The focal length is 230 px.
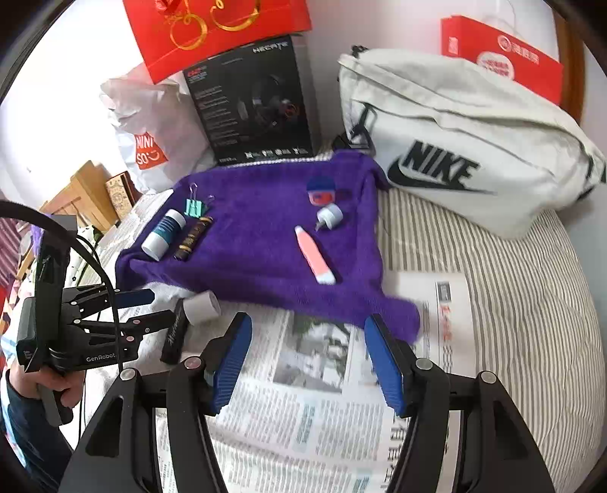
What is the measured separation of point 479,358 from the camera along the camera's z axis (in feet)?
0.509

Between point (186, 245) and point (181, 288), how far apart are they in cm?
6.0

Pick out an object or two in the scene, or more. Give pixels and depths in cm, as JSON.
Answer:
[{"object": "purple towel", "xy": [265, 242], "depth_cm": 27.9}]

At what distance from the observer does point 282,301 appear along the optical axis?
21.1 centimetres

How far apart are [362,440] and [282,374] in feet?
0.294

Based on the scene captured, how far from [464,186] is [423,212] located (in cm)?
7.1

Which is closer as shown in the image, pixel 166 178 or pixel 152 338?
pixel 152 338

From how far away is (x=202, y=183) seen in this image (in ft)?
1.224

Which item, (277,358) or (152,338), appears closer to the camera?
(277,358)

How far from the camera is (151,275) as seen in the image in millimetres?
260

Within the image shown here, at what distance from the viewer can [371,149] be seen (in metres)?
0.278

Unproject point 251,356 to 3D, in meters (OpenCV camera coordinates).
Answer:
(-0.053, 0.091, 0.199)

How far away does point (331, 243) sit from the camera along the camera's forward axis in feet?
0.858

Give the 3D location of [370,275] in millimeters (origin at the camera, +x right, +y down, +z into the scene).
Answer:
(50, 14, 189)

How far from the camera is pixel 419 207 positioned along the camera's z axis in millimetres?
283

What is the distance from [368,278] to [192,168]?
431 mm

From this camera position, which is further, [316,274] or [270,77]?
[270,77]

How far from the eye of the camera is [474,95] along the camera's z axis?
181mm
